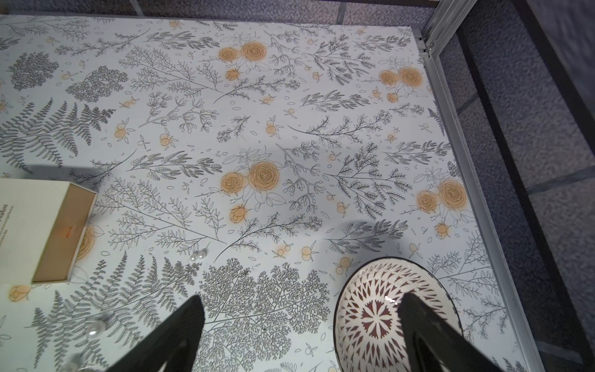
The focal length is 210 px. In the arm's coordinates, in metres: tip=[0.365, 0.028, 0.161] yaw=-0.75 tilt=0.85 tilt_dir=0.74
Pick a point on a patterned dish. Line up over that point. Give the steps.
Patterned dish: at (368, 331)
Where the gripper would land: (289, 289)
Offset right in the image ≈ 0.085 m
Offset up in the image ≈ -0.037 m
Image right, in the arm's axes = (cos(yaw), sin(yaw)) = (cos(-0.75), sin(-0.75)) = (0.732, -0.682)
Image up, in the arm's axes = (-sin(yaw), cos(yaw)) = (0.682, 0.732)
Move = offset right × image right + offset up × image up = 0.085 × (0.732, -0.682) + (-0.037) × (0.682, 0.732) = (0.037, -0.085) m
Target = tip + move = (0.365, 0.028) + (0.037, -0.085) = (0.402, -0.057) m
Distance to move = √(0.037² + (-0.085)²) = 0.093 m
Lined up before moving (within 0.02 m)? 0.093 ≥ 0.02, so no
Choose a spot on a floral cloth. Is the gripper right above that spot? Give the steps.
Floral cloth: at (257, 143)
Where the gripper would land: (289, 289)
Offset right in the image ≈ -0.048 m
Offset up in the image ≈ 0.169 m
Image right, in the arm's axes = (cos(yaw), sin(yaw)) = (cos(-0.75), sin(-0.75)) = (0.732, -0.682)
Image up, in the arm's axes = (-sin(yaw), cos(yaw)) = (0.682, 0.732)
Move = offset right × image right + offset up × image up = -0.048 × (0.732, -0.682) + 0.169 × (0.682, 0.732) = (0.080, 0.156) m
Target = tip + move = (0.365, 0.028) + (0.080, 0.156) = (0.445, 0.184) m
Distance to move = √(0.080² + 0.156²) = 0.175 m
Lined up (within 0.02 m)? 0.175 ≥ 0.02, so no
